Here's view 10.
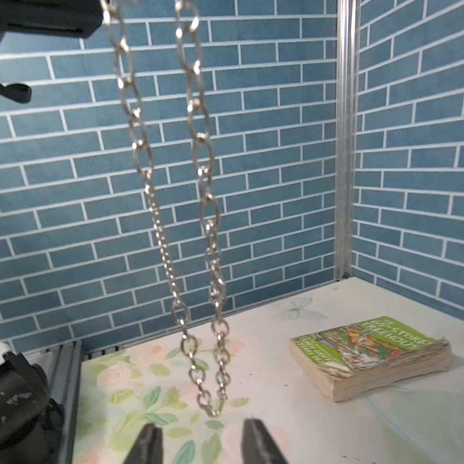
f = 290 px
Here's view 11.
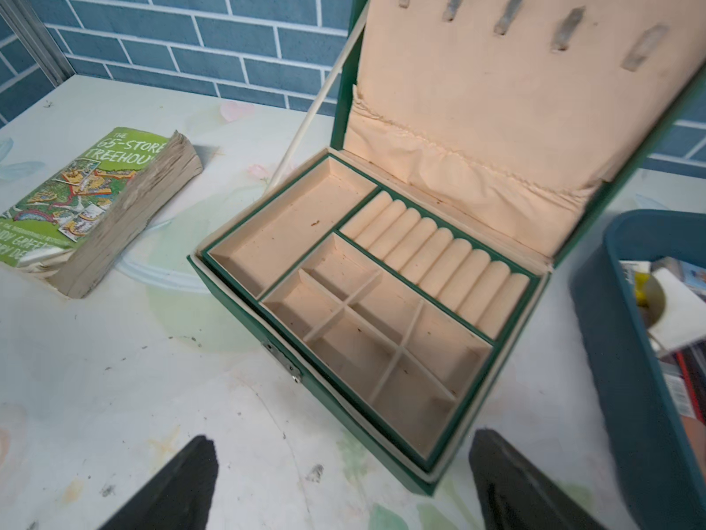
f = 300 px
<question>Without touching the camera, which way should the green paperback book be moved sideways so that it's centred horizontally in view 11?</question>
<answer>right</answer>
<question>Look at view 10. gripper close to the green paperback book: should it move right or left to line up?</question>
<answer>right</answer>
